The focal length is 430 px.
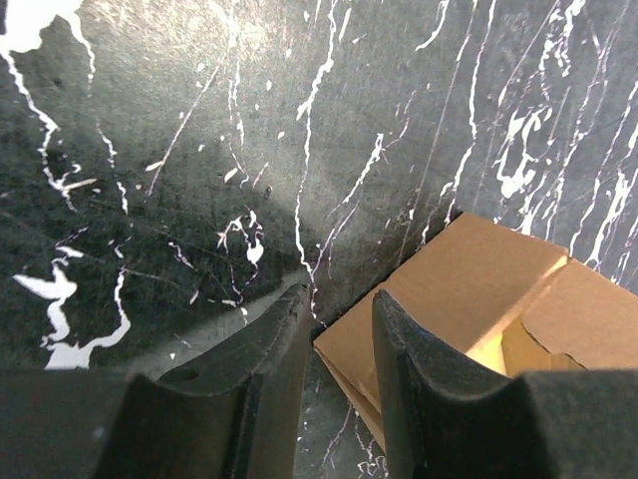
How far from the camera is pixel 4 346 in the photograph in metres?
0.12

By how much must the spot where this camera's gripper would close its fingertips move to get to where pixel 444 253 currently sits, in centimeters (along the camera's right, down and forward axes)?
(4.6, -1.3, 3.0)

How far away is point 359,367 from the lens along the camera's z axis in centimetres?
15.8

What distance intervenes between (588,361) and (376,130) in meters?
0.10

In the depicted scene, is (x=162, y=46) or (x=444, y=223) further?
(x=444, y=223)

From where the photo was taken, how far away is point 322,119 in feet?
0.45

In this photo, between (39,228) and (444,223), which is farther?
(444,223)

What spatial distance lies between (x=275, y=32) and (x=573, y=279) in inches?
5.13

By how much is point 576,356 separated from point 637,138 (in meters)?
0.20

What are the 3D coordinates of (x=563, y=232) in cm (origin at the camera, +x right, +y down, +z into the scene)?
(15.1, -0.5, 25.5)

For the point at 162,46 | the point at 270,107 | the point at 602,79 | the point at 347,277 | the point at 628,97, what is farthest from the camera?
the point at 628,97

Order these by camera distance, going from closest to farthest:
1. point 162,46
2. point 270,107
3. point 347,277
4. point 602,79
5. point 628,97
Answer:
point 162,46
point 270,107
point 347,277
point 602,79
point 628,97

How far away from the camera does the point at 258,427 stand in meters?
0.07

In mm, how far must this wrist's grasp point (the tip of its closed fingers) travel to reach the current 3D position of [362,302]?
32

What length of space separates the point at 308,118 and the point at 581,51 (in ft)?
0.49

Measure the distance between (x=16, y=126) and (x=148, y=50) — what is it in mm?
34

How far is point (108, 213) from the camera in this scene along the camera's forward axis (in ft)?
0.38

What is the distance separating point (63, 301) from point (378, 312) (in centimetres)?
8.6

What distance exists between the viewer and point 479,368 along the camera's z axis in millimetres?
76

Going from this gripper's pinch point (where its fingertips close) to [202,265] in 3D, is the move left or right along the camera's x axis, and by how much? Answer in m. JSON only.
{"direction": "left", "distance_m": 0.043}

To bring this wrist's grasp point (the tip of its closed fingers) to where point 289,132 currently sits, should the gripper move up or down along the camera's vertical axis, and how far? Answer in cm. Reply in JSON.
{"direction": "up", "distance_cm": 5.2}

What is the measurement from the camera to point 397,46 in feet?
0.46

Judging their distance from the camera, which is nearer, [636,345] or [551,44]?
[636,345]

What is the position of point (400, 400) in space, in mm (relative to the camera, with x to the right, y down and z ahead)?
(15, 30, 78)

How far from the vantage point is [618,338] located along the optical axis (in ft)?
0.43

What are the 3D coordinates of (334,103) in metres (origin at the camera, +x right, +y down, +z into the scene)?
(0.005, -0.043, 0.137)

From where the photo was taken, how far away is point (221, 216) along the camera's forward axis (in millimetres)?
134
